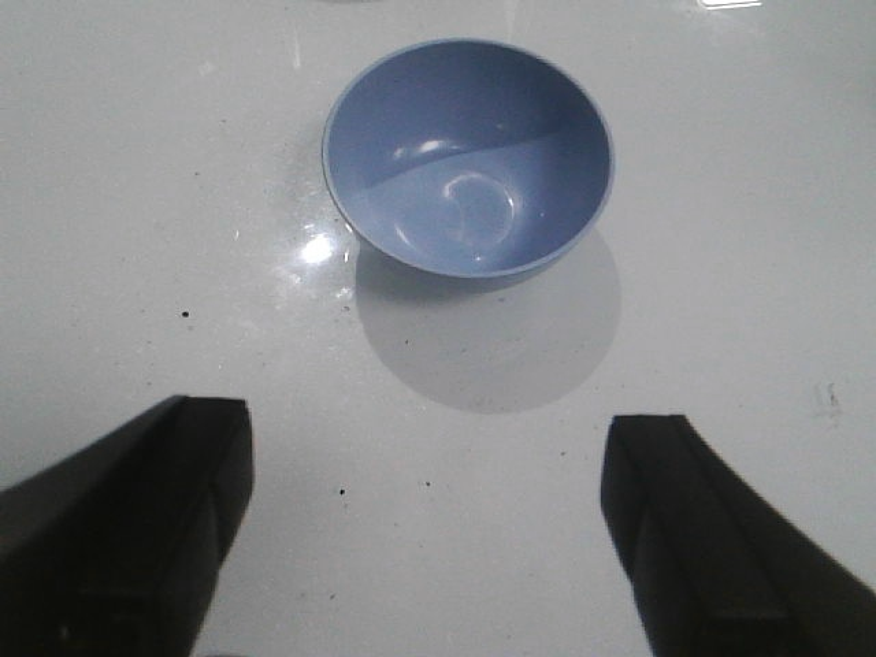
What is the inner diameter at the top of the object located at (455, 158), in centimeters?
12.8
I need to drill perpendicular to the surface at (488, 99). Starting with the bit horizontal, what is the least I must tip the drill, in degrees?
24
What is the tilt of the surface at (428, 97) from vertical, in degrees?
21
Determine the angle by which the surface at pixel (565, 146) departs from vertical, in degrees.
24
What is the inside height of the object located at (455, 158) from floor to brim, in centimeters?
5.6
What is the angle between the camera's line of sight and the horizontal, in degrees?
66
